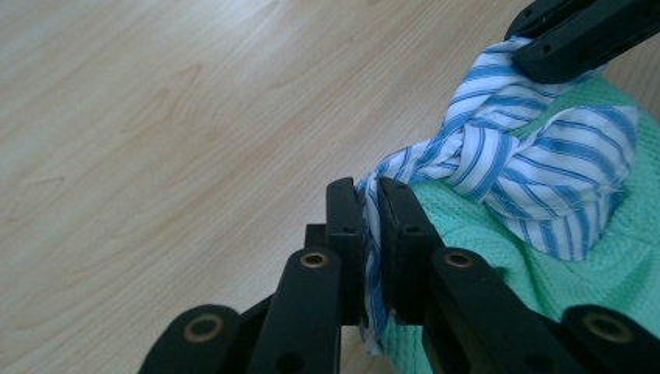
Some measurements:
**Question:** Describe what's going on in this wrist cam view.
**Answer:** Black gripper fingers in the foreground are pinching one end of a blue and white striped cloth strip, which is tied in a knot. Another black gripper at the upper right is on the cloth too. Green textured fabric lies underneath, on a light wood-grain surface.

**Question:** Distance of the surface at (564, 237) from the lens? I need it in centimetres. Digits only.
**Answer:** 10.5

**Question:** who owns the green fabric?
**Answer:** Can't tell from the photo, nothing on it shows an owner.

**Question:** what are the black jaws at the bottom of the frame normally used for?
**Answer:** Gripping and holding objects

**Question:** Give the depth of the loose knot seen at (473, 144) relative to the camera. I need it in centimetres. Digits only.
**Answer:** 9.6

